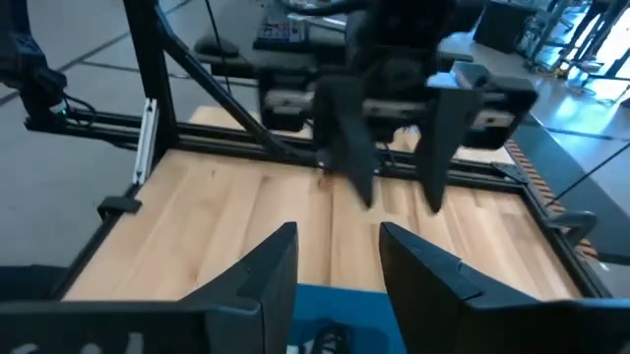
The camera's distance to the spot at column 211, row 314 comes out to 1.4 inches.
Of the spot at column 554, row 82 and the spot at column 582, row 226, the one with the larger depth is the spot at column 554, row 82.
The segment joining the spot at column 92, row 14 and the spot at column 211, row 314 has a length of 172.2 inches.
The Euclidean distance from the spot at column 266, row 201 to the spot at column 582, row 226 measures 22.4 inches.
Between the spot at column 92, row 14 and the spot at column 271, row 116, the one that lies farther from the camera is the spot at column 92, row 14.
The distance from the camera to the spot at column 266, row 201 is 22.0 inches.
